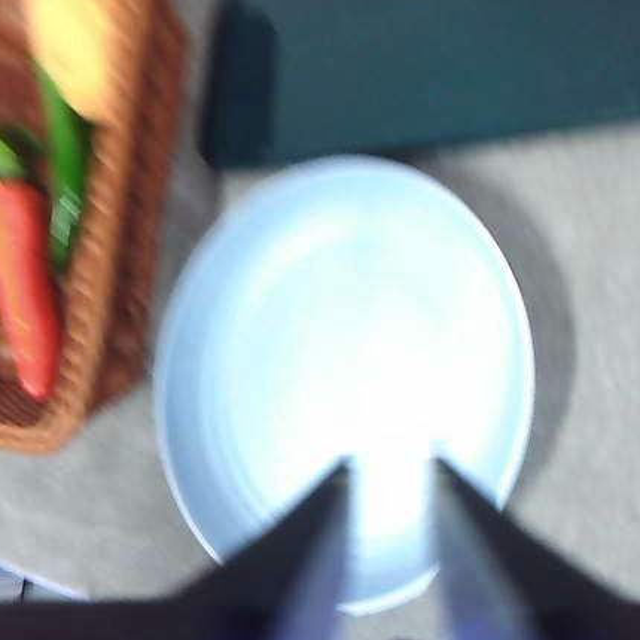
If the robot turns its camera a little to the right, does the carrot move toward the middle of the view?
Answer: no
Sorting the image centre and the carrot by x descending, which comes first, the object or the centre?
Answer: the centre
